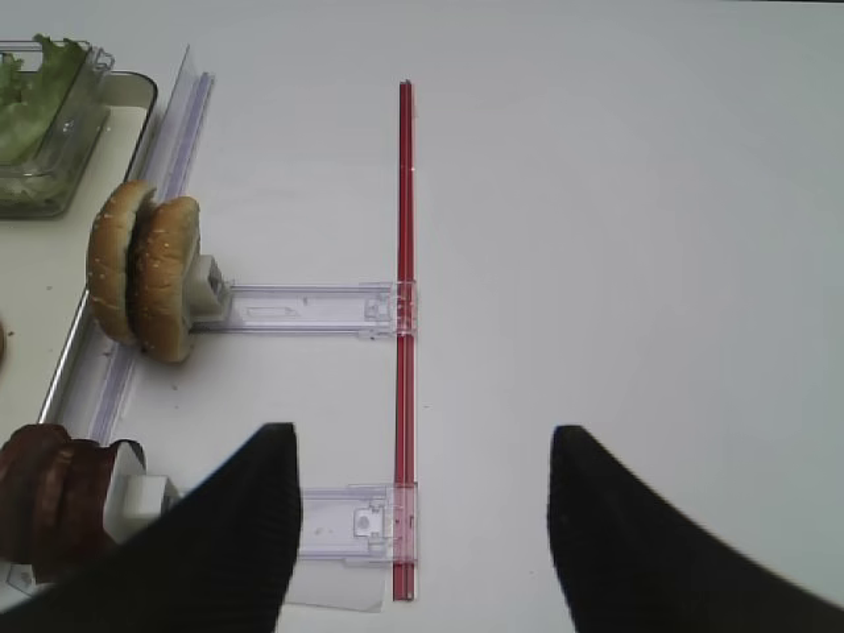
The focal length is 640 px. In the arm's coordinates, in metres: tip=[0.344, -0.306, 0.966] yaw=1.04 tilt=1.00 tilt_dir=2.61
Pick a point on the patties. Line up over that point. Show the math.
Patties: at (54, 507)
Spot straight below the gripper: (418, 626)
Offset right in the image ≈ -0.153 m
Offset up in the image ≈ 0.035 m
Image right, in the arm's axes = (cos(yaw), sin(yaw)) = (cos(1.04), sin(1.04)) = (0.506, 0.862)
Image up, in the arm's axes = (-sin(yaw), cos(yaw)) = (-0.862, 0.506)
Move = offset right × image right + offset up × image up = -0.153 × (0.506, 0.862) + 0.035 × (-0.862, 0.506) = (-0.108, -0.114) m
Goal = tip + move = (0.344, -0.306) + (-0.108, -0.114) = (0.236, -0.420) m
Distance to move = √((-0.108)² + (-0.114)²) = 0.157 m
Already lined up (within 0.02 m)? 0.157 ≥ 0.02, so no
